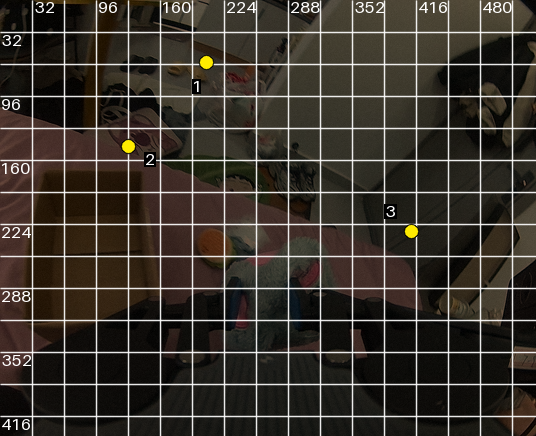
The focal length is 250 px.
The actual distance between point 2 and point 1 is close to 1.46 meters.
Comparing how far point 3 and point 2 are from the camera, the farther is point 3.
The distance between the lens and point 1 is 1.79 meters.
